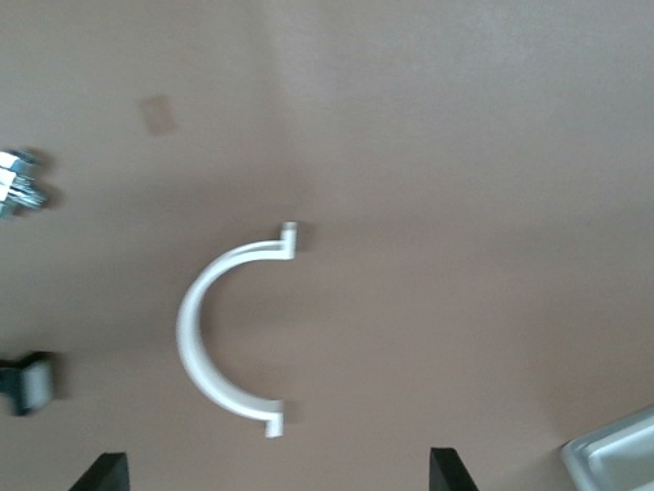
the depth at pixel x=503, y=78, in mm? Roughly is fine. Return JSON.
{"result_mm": 412}
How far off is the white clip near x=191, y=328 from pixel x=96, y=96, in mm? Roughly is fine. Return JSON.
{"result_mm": 206}
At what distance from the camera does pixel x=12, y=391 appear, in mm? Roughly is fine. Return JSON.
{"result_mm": 433}
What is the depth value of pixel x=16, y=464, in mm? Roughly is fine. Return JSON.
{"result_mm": 485}
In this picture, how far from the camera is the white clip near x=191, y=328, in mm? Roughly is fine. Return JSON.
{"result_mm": 442}
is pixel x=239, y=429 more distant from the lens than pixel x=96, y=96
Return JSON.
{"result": true}
